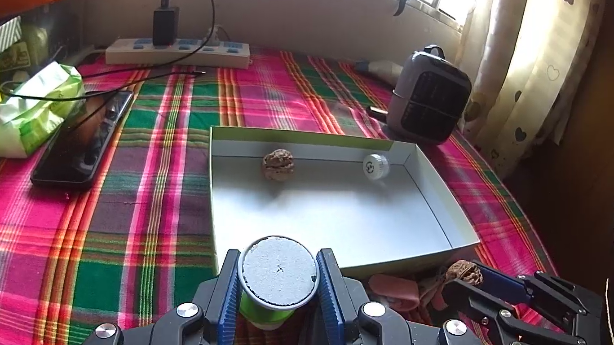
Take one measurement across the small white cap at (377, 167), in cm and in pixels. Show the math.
Physical size ≈ 3.0 cm
Edge pixels: (362, 167), (390, 167)
Size in the image = 390 - 362 = 28 px
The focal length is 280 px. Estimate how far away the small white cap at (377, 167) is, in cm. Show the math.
Depth = focal length · physical size / size in the image = 280 · 3.0 / 28 = 30.0 cm
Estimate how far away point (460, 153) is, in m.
0.42
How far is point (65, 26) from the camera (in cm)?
33.6
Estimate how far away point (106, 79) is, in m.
0.34
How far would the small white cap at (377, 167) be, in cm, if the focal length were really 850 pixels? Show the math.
Depth = focal length · physical size / size in the image = 850 · 3.0 / 28 = 91.1 cm
